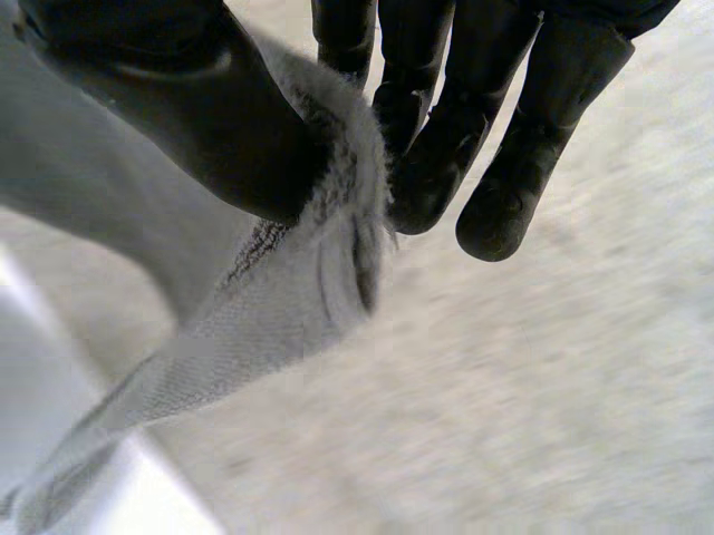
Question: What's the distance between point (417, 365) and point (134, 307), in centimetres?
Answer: 40.7

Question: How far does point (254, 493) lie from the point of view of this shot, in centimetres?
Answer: 54.7

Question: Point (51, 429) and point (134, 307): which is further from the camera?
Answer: point (134, 307)

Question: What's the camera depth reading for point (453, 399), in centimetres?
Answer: 53.4

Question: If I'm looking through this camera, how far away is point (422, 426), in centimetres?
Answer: 53.3

